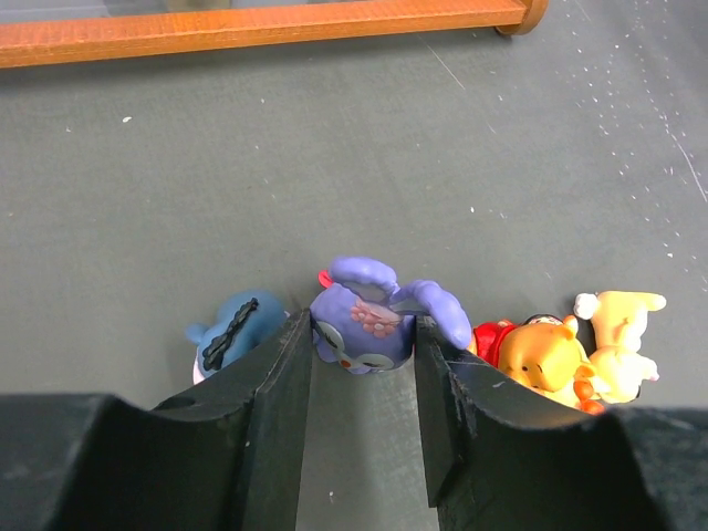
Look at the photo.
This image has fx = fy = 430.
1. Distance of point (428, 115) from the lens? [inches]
about 9.0 in
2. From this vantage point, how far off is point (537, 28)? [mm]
about 272 mm
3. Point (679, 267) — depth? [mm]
about 225 mm
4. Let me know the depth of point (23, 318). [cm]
about 15.9 cm
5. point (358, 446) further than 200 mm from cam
no
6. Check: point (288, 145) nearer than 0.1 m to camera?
no
